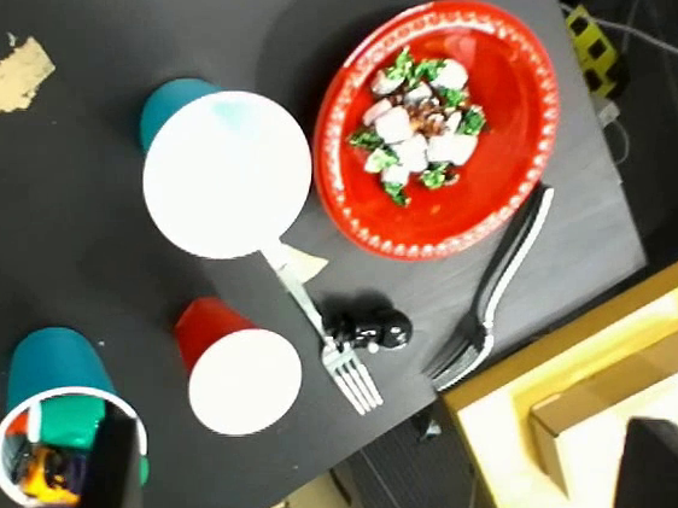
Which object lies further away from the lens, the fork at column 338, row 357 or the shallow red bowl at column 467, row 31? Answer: My answer is the fork.
